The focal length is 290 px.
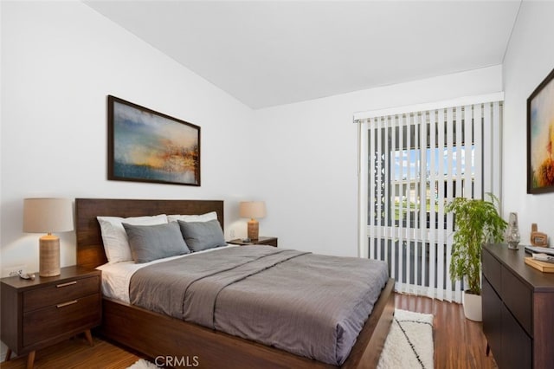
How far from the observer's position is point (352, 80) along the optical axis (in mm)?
3971

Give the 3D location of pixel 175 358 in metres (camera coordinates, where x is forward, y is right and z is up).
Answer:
(1.99, -0.69, -1.18)

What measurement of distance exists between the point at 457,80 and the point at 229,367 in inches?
155

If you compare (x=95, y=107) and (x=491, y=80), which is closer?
(x=95, y=107)

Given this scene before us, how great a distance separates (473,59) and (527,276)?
9.56 ft

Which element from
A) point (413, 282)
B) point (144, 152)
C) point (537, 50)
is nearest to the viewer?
point (537, 50)

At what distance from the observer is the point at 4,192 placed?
2174 mm

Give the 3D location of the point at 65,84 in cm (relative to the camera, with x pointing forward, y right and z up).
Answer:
(255, -185, 87)

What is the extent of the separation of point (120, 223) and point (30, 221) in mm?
752

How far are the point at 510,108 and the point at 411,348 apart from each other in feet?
8.45

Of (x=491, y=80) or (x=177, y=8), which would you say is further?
(x=491, y=80)

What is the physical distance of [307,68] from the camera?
12.0 ft

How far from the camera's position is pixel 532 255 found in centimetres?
170

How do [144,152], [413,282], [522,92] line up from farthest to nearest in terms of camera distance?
[413,282] > [144,152] > [522,92]

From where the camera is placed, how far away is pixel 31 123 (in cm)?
233

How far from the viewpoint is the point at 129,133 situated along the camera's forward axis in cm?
306

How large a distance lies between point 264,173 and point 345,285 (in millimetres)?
3240

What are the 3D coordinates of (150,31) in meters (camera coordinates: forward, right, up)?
(3.00, -1.30, 1.57)

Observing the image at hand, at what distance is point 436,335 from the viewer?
2.60 m

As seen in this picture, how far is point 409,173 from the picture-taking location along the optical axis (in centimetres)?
386

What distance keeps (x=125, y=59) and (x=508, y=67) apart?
3.98 metres

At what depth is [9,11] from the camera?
7.25 ft

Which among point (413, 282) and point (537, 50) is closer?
point (537, 50)
